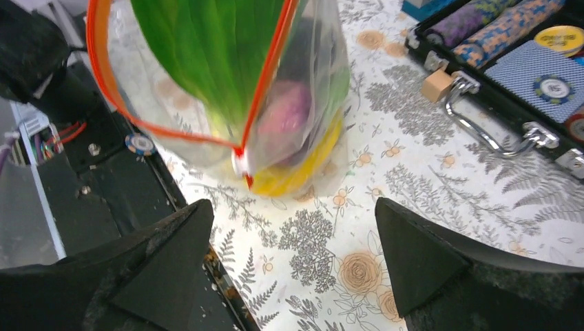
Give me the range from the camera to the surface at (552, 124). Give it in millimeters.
Estimated at 301 millimeters.
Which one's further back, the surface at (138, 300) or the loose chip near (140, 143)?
The loose chip near (140, 143) lies farther out.
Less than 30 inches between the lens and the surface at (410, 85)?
Yep
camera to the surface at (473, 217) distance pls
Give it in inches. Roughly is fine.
Around 12 inches.
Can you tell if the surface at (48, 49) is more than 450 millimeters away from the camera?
Nope
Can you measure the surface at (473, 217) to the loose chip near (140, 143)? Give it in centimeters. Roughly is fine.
I get 40 centimeters.
